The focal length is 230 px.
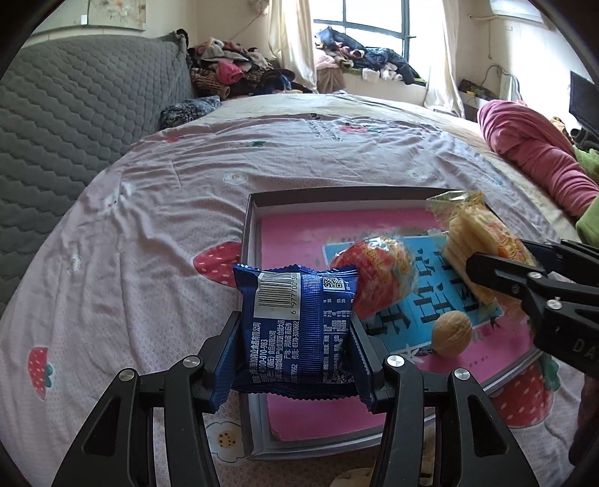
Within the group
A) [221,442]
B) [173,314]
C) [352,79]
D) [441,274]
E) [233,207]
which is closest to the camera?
[221,442]

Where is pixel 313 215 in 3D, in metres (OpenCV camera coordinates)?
(0.020, -0.044, 0.246)

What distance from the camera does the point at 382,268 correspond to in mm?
137

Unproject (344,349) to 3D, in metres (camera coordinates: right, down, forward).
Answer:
(0.023, 0.043, 0.099)

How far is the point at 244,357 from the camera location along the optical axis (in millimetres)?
94

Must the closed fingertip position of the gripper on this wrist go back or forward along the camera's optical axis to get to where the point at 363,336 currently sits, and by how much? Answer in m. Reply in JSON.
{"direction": "back", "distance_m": 0.038}

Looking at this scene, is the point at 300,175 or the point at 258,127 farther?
the point at 258,127

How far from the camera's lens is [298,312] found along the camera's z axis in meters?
0.10

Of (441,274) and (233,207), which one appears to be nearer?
(441,274)

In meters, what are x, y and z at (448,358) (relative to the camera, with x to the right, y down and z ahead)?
(0.116, 0.077, 0.135)

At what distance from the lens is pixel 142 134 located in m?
0.63

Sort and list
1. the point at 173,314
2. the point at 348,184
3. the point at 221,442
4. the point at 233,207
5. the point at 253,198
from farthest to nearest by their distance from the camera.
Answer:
the point at 348,184
the point at 233,207
the point at 253,198
the point at 173,314
the point at 221,442

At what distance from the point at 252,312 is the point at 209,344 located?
26mm

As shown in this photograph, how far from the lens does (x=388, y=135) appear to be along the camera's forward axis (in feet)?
1.51

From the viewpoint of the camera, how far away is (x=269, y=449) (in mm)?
95

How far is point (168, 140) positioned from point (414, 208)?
0.58m

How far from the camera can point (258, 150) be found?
0.37 m

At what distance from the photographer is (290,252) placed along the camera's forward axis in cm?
21.3

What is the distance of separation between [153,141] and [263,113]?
1.327 ft

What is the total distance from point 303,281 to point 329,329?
0.03 m

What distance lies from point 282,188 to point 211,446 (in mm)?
272

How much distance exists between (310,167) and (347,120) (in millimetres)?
350

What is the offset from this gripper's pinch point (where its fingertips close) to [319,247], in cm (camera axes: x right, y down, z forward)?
(2.3, -4.4, 8.7)

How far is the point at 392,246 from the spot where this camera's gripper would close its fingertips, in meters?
0.08

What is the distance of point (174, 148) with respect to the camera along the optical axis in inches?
16.66

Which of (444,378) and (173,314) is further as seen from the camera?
(173,314)

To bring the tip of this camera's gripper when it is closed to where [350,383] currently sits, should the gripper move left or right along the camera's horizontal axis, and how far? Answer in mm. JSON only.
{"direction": "right", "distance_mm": 27}
